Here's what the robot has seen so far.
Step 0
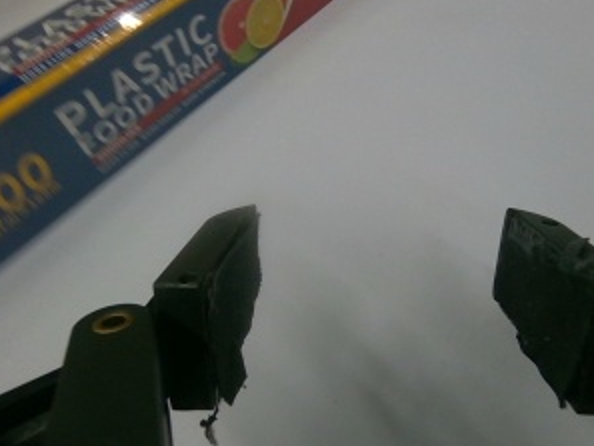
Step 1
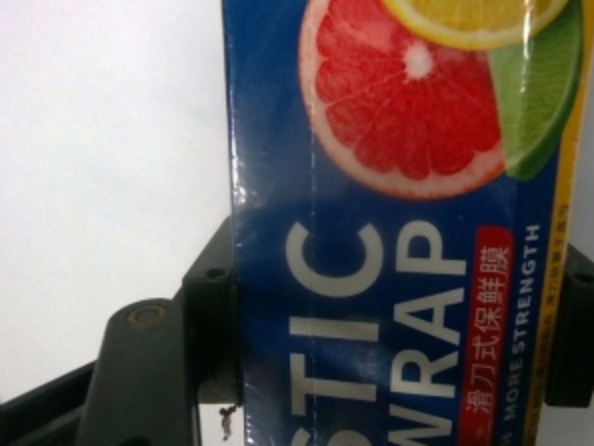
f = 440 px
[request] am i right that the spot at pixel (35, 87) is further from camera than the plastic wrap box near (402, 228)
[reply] Yep
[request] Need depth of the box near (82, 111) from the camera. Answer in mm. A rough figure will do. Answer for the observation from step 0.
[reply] Its depth is about 197 millimetres.
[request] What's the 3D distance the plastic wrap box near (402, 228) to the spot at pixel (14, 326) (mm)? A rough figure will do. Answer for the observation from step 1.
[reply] The distance is about 177 millimetres.
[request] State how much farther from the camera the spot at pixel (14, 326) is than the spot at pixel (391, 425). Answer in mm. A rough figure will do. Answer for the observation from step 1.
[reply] 108 millimetres.
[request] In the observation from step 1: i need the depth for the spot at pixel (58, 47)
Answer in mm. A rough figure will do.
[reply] The spot at pixel (58, 47) sits about 144 millimetres away.
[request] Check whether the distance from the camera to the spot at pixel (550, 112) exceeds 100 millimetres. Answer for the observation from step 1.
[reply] Nope
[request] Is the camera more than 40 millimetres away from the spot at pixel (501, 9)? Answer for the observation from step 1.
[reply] Yep
